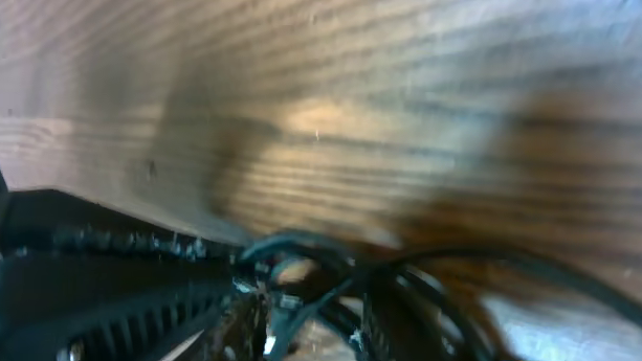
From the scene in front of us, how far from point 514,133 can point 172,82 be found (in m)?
0.139

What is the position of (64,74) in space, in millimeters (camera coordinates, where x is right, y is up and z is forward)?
(-159, 65, 206)

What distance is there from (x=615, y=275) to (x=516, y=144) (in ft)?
0.127

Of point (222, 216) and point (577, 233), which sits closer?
point (577, 233)

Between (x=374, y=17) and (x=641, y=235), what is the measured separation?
0.088m

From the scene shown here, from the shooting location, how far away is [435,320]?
108mm

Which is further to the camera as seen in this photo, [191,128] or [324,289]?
[191,128]

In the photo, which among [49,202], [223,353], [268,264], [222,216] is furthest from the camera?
[222,216]

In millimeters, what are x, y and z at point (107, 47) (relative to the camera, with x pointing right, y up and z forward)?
(-113, 70, 177)

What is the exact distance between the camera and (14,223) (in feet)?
0.304

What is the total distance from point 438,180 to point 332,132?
1.50 inches

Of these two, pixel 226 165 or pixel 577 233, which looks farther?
pixel 226 165

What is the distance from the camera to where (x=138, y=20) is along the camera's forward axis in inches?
6.27

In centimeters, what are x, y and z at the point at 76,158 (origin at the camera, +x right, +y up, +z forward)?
(-15.8, 1.4, 21.6)

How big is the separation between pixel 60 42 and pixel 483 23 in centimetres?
23.4

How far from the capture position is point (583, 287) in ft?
0.281

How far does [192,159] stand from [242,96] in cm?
4.3

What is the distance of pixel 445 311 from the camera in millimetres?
105

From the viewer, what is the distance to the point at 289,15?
11.6 cm

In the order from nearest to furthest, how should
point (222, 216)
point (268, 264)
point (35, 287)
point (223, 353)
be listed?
point (223, 353), point (35, 287), point (268, 264), point (222, 216)

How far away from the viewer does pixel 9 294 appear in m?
0.078

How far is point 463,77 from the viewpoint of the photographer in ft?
0.301

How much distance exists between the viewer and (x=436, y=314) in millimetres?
107
